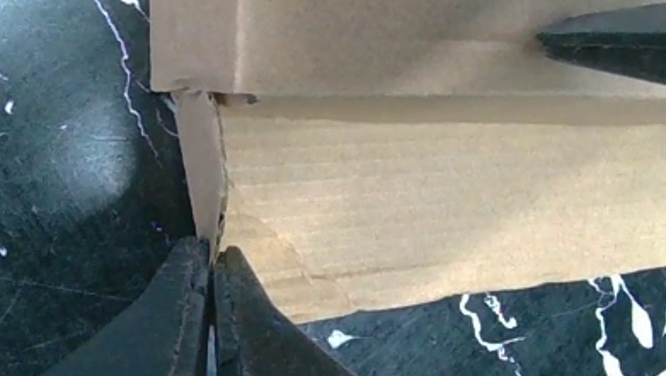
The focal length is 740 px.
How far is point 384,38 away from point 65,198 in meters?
0.073

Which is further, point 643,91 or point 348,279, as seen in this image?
point 348,279

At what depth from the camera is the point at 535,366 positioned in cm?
21.4

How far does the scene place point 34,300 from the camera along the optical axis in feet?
0.484

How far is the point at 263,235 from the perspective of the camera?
0.166m

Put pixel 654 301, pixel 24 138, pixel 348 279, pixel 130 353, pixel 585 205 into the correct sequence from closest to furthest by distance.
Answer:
pixel 130 353 < pixel 24 138 < pixel 348 279 < pixel 585 205 < pixel 654 301

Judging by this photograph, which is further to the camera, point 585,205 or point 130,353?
point 585,205

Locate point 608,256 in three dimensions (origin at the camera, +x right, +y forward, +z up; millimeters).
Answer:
(73, 211, -18)

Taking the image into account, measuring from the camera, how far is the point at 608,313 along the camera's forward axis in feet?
0.734

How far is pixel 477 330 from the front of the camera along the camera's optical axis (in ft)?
0.665

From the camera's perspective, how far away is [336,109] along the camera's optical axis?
16.6 centimetres

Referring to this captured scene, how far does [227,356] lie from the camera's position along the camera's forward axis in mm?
89

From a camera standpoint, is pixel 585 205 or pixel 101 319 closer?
pixel 101 319

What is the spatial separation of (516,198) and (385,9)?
87 mm

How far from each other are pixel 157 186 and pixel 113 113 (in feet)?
0.061

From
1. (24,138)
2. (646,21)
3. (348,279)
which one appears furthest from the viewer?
(348,279)

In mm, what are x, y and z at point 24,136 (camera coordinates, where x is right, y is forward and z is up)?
(-63, 142, 10)

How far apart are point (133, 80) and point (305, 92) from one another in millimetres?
50

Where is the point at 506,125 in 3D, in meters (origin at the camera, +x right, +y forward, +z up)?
(0.041, 0.187, 0.015)

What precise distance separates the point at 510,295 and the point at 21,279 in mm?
127

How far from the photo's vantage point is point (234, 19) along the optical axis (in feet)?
0.370

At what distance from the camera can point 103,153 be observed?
0.493 feet

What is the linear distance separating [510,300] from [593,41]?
3.90 inches
